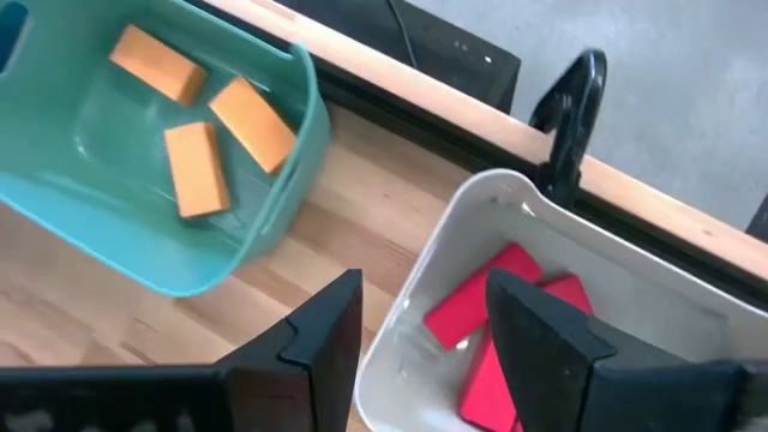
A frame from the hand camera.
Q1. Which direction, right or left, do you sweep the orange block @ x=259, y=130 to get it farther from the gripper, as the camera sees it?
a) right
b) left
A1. b

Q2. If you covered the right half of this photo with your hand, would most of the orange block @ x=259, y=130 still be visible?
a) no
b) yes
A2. b

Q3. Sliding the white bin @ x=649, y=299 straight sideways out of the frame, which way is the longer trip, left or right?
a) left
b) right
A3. a

